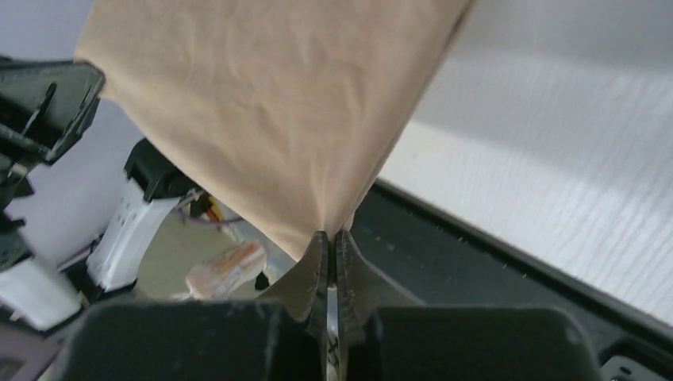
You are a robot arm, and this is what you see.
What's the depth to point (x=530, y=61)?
About 0.163 m from the camera.
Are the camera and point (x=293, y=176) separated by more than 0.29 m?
no
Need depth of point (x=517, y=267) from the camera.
Depth: 0.249 m.
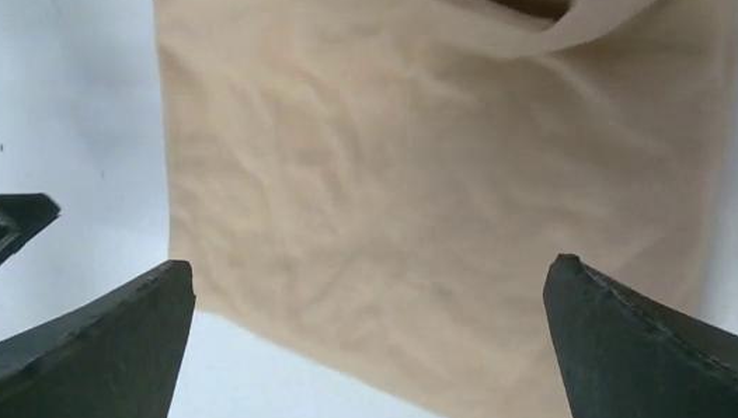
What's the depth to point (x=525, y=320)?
About 0.230 m from the camera.
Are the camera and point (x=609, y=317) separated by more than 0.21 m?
no
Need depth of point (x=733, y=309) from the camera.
Depth: 0.184 m.
